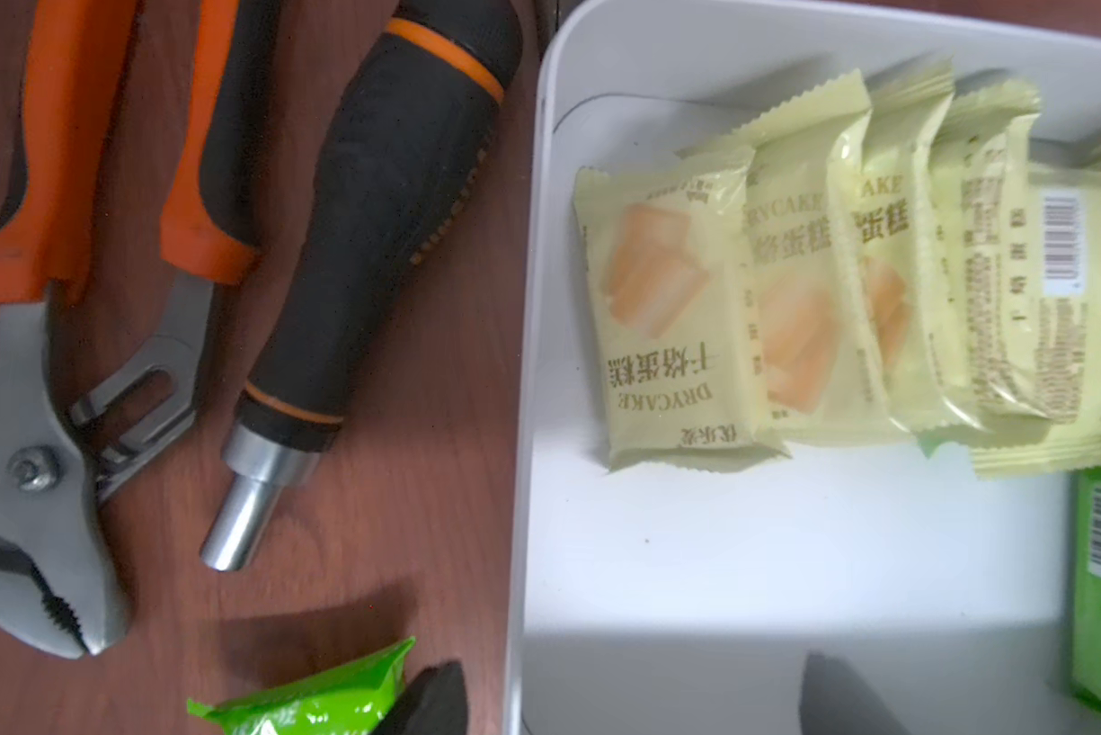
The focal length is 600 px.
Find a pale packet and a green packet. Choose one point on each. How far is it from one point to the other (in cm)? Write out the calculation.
Pale packet: at (661, 224), depth ~ 15.5 cm
Green packet: at (295, 730), depth ~ 15.3 cm
Offset across the image ~ 15.2 cm
Depth offset = 15.5 - 15.3 = 0.2 cm
Total distance = sqrt(offset across the image**2 + depth offset**2) = sqrt(15.2**2 + 0.2**2) = 15.2 cm
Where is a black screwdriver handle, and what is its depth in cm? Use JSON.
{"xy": [409, 134], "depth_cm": 14.6}
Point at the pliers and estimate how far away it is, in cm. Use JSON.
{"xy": [43, 475], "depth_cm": 14.9}
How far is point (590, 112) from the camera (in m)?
0.18
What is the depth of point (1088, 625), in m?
0.18
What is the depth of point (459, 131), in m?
0.15
